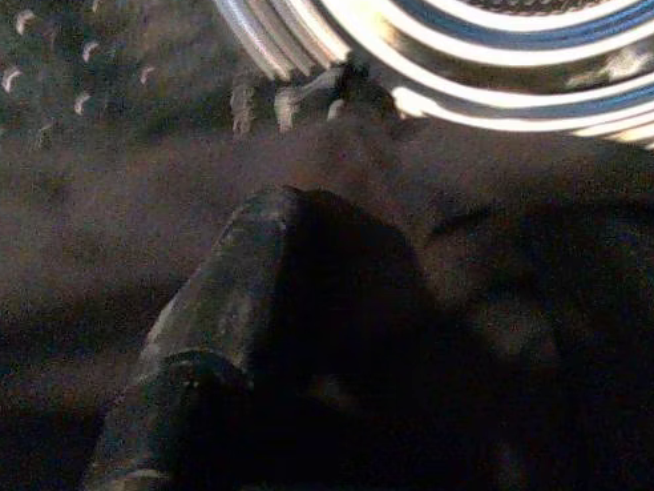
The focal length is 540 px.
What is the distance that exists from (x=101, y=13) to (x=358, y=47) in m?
0.230

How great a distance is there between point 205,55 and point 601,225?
19.12 inches

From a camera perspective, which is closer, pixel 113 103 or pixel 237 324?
pixel 237 324

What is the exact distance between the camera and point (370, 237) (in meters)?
0.099

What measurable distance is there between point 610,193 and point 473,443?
4.3 cm

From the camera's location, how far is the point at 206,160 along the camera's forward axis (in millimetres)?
103

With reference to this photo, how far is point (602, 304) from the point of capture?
0.075 metres

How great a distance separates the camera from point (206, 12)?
49.0 cm

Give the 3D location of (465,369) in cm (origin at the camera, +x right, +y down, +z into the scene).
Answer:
(2.3, 2.0, 8.8)

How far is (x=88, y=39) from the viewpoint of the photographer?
44.0cm

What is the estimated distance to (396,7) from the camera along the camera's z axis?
1.597 feet

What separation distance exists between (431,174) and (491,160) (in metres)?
0.012

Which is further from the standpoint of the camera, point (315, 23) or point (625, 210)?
point (315, 23)

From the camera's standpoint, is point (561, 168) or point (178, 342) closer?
point (178, 342)

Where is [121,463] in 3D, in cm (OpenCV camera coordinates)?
(-2.1, 2.2, 5.6)

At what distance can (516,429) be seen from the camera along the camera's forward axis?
0.078 meters

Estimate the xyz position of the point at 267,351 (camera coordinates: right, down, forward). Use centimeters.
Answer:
(-0.7, 1.3, 6.5)

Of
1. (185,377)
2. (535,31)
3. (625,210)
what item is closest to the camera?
(185,377)

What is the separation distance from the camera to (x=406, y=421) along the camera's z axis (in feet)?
0.273

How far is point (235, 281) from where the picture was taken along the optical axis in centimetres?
6.9

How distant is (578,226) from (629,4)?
0.426m

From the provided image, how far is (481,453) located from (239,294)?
0.043 m

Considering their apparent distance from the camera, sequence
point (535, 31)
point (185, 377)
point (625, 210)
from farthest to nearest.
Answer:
point (535, 31) > point (625, 210) > point (185, 377)
